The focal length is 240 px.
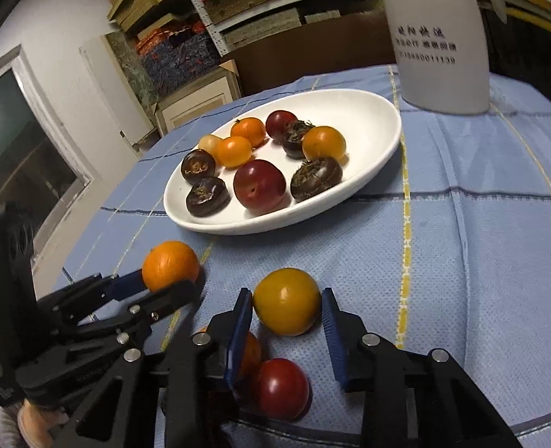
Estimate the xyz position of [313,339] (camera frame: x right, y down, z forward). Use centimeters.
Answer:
(2.1, 6.3, 11.8)

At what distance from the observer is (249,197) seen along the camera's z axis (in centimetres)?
17.2

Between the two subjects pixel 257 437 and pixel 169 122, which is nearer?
pixel 257 437

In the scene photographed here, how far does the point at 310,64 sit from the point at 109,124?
3.790 ft

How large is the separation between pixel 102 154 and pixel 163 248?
1.359 meters

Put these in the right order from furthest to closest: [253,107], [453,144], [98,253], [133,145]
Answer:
[133,145]
[253,107]
[98,253]
[453,144]

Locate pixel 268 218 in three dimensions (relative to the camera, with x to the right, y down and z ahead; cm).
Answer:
(-0.4, -0.3, 14.1)

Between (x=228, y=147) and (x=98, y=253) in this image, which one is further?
(x=98, y=253)

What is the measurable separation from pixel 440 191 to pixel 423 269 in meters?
0.071

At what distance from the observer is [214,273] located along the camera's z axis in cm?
18.1

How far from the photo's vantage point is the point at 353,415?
0.081 metres

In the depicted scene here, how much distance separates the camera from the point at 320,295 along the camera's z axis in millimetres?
116

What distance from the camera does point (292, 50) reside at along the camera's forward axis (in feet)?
2.818

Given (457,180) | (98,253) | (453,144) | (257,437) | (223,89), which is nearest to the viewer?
(257,437)

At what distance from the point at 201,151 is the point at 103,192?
1244 mm

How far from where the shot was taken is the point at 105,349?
78mm

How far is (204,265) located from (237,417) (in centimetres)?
12.3

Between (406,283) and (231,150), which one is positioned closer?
(406,283)

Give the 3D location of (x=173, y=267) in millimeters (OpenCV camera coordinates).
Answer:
(-72, 29, 152)

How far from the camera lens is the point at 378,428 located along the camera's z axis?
0.118ft

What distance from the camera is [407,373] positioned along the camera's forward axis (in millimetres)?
56

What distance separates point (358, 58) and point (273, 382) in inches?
43.84

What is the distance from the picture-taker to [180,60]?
1.091 meters
